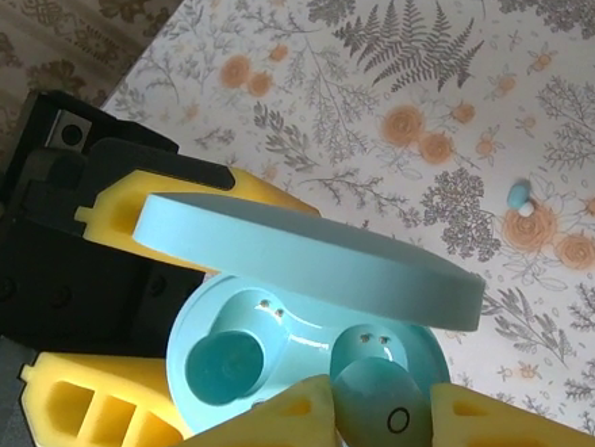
If I'm looking through this camera, how far away is the light blue earbud located at (394,417) (inches)? Number only.
3.2
